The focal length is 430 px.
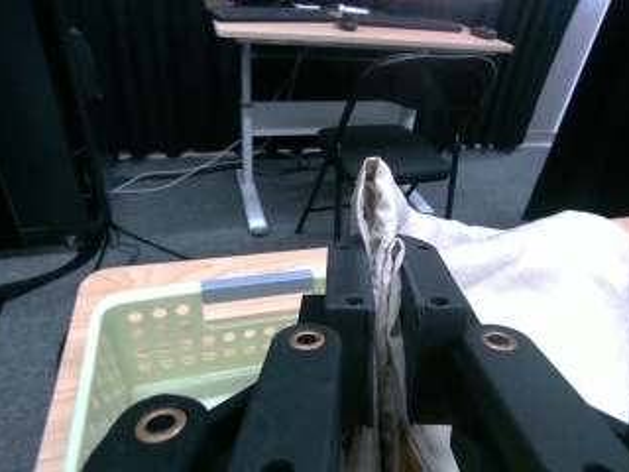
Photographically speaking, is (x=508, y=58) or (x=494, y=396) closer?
(x=494, y=396)

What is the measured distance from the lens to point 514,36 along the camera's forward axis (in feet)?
7.067

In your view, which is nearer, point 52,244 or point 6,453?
point 6,453

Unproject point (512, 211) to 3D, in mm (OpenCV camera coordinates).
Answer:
(933, -116, 1969)

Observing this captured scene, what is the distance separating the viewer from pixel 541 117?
2587 millimetres

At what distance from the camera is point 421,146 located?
55.54 inches

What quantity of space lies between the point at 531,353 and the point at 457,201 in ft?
6.746

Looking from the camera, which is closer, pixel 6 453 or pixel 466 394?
pixel 466 394

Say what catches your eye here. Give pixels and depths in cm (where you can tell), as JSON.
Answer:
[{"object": "cloth", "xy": [596, 295]}, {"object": "pale green perforated basket", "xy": [158, 345], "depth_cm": 30.5}]

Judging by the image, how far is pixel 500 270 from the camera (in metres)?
0.171

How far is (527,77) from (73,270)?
7.874 ft

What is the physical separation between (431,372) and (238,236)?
1.613 meters

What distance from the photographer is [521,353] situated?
2.42 inches

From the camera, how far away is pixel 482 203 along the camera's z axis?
2016 mm

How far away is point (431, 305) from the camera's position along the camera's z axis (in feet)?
0.239

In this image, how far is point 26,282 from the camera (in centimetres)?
135.2

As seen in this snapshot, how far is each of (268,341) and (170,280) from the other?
0.467ft

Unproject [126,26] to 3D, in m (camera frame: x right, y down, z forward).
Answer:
(-0.748, -0.836, 1.730)
